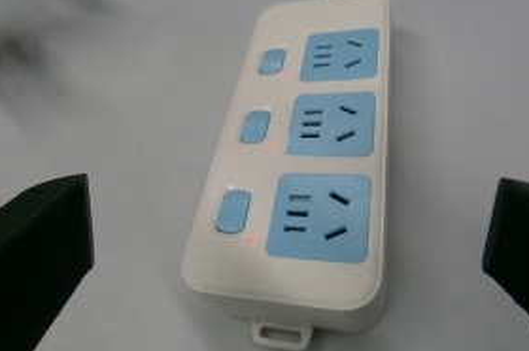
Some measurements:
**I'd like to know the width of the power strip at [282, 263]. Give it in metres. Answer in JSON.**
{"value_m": 0.069}

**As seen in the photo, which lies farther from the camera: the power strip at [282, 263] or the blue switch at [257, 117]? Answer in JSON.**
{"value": "blue switch"}

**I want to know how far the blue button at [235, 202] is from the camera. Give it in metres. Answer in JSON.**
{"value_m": 0.159}

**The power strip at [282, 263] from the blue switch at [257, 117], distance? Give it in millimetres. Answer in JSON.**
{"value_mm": 69}

